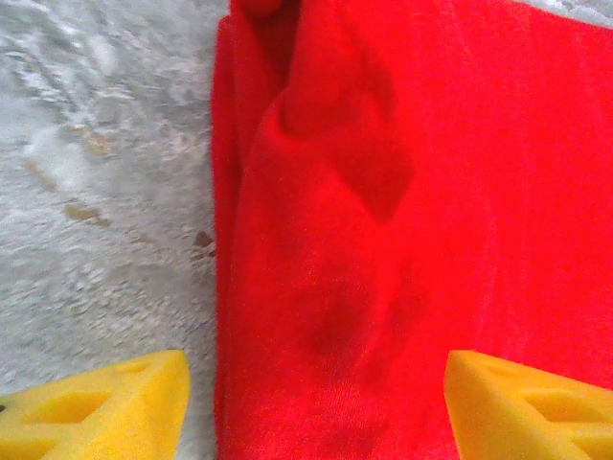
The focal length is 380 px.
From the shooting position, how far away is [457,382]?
0.282 ft

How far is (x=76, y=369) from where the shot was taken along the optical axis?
0.105m

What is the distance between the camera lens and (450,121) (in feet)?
0.485

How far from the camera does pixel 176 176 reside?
11.5 centimetres

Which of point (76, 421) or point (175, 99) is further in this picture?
point (175, 99)

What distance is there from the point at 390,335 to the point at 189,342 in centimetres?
6.6

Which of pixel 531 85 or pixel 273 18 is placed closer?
pixel 273 18

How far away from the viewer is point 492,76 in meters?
0.167

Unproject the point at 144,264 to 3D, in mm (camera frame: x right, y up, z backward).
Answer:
(-50, -10, -112)

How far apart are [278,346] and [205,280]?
0.103 ft

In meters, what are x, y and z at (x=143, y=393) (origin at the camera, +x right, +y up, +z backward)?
(-0.032, -0.031, -0.071)

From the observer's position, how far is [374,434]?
0.125 meters

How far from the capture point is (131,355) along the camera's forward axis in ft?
0.365

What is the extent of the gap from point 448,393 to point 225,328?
6.5 centimetres

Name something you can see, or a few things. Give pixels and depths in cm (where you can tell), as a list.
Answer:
- bare tabletop (96, 193): 10.6 cm
- red t-shirt (430, 193)

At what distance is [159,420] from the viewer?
0.256 feet

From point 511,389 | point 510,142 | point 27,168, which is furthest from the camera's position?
point 510,142

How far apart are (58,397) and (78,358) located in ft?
0.136
